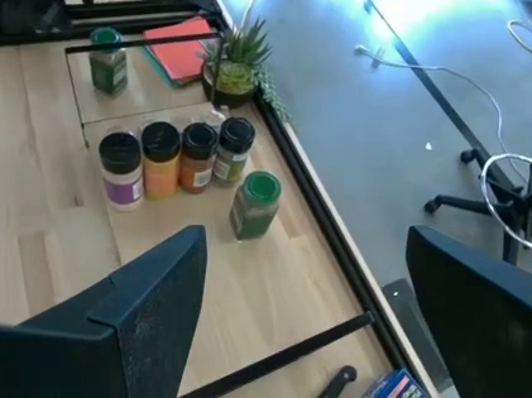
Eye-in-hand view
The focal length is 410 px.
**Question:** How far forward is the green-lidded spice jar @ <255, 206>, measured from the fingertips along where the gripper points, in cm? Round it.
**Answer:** Roughly 33cm.

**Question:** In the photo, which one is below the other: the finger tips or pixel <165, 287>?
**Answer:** Pixel <165, 287>.

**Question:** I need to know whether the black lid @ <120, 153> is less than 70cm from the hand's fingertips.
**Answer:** Yes.

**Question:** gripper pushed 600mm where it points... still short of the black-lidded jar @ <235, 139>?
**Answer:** No.

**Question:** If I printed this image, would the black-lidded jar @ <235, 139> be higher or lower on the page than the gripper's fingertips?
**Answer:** Higher.

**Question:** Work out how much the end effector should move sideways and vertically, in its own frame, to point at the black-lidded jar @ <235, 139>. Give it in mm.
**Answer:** 55mm to the left / 85mm down.

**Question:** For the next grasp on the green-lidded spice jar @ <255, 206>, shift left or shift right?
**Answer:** Left.

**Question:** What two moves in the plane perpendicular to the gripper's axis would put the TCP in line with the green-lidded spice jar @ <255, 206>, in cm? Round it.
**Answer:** 3cm to the left / 15cm down.

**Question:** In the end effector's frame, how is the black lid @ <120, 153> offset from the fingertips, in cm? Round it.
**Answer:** 18cm to the left / 8cm down / 33cm forward.

